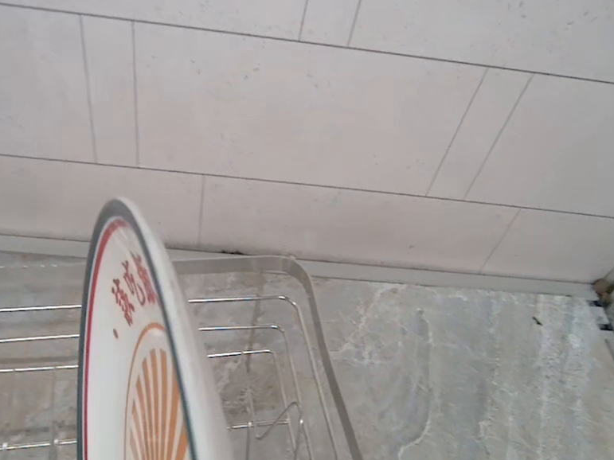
Question: Could you estimate how far the spot at (121, 168) is from the camera?
1) 23.3 cm 2) 102.1 cm 3) 48.8 cm 4) 11.1 cm
Answer: 3)

Question: Could you estimate how far the spot at (289, 197) is from the camera?
1) 53.1 cm 2) 112.5 cm
Answer: 1)

Question: Could you estimate how far the spot at (512, 59) is from the camera?
1) 46.4 cm 2) 84.5 cm 3) 25.5 cm 4) 14.0 cm
Answer: 1)

Question: Could you estimate how far the spot at (220, 200) is from the camera?
1) 313.9 cm 2) 95.3 cm 3) 173.0 cm 4) 52.5 cm
Answer: 4)

